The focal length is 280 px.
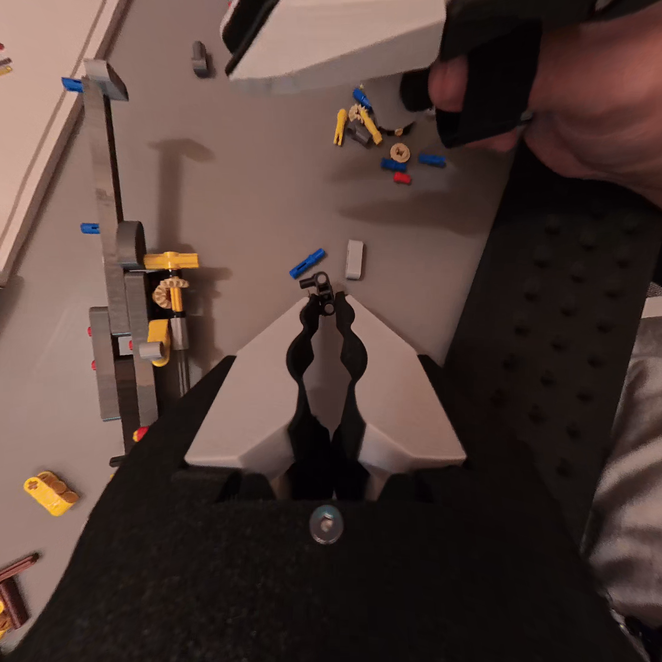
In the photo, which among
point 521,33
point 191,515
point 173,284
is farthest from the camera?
point 173,284

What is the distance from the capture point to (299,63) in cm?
8.2

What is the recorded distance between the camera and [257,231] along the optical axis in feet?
0.543

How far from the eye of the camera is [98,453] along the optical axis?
14.7 centimetres

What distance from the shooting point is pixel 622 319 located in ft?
0.540

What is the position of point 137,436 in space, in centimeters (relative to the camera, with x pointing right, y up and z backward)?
(-8.4, -4.6, -12.1)

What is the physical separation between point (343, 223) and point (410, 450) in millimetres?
142

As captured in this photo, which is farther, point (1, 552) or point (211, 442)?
point (1, 552)

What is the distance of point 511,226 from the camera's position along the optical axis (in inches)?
6.74

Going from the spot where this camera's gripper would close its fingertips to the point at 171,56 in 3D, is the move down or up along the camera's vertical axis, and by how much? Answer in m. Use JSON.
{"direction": "up", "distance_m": 0.151}

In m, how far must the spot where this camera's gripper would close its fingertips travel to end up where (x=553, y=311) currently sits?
0.130

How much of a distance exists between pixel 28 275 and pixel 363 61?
191 mm

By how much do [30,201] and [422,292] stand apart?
223 mm

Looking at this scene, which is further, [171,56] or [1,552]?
[171,56]

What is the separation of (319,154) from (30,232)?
16.7cm

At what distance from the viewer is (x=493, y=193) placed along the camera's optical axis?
0.185 meters

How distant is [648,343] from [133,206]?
0.315 metres

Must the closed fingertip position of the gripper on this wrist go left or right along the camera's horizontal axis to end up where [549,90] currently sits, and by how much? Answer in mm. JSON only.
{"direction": "right", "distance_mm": 75}

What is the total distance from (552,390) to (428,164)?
15.7 centimetres

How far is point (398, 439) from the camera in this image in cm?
6.8

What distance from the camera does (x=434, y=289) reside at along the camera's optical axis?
0.575 feet

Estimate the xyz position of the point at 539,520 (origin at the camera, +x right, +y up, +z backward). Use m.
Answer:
(0.040, -0.037, -0.054)

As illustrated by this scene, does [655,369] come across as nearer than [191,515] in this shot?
No

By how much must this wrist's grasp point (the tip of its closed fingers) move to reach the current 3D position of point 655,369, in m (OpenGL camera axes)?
(0.187, -0.037, -0.008)

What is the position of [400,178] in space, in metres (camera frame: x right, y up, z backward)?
(0.044, 0.095, -0.173)

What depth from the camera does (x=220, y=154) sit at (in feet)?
0.545

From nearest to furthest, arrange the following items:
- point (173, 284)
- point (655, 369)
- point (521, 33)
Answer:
point (521, 33), point (173, 284), point (655, 369)
